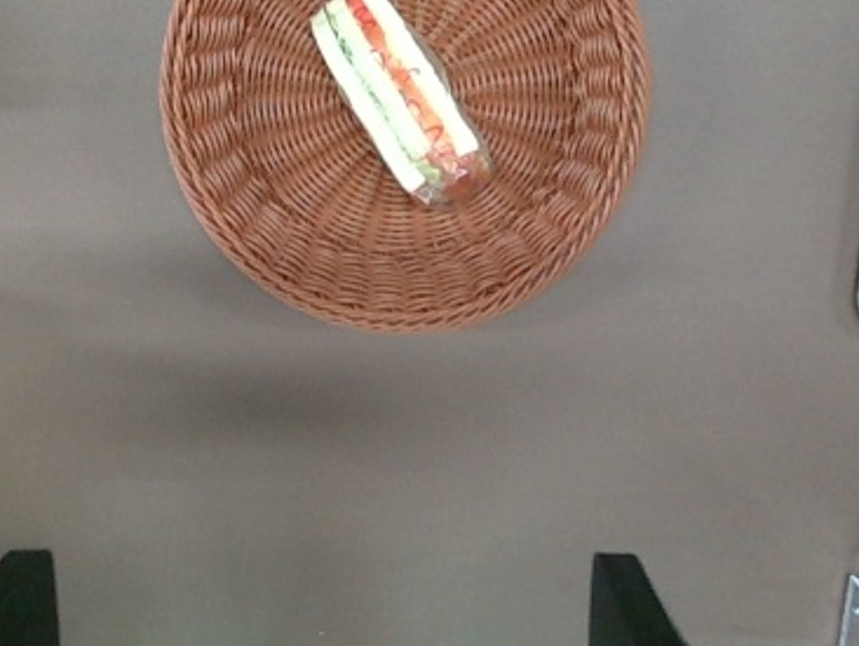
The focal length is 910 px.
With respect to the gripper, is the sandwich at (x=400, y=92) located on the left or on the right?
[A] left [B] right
[B] right
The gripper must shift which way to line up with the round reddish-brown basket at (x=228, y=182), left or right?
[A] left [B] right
[A] left
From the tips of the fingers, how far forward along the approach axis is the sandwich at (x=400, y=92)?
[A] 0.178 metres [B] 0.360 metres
[B] 0.360 metres
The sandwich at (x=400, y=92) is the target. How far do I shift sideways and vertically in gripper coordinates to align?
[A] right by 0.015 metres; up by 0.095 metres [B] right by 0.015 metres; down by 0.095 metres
[A] right by 0.015 metres; up by 0.095 metres
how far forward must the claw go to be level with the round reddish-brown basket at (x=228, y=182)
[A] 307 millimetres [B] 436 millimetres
[B] 436 millimetres
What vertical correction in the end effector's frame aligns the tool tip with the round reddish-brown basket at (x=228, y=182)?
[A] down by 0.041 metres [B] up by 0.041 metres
[B] up by 0.041 metres
